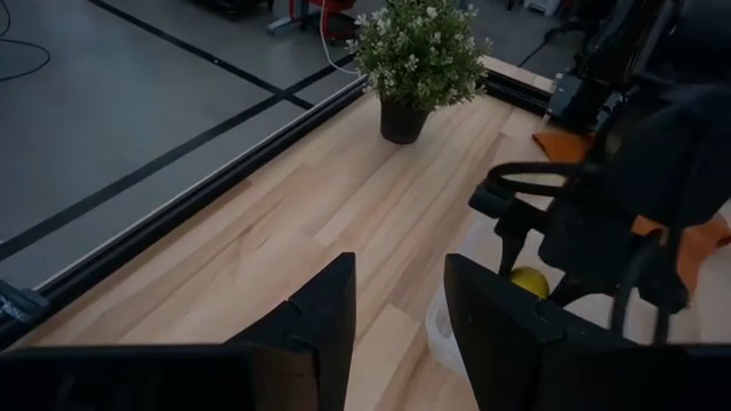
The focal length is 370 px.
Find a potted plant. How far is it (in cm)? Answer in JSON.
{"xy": [417, 53], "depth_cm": 46.5}
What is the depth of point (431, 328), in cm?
31.8
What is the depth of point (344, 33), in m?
2.87
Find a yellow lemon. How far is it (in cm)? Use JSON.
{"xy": [531, 275], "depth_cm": 36.9}
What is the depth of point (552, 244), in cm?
27.9
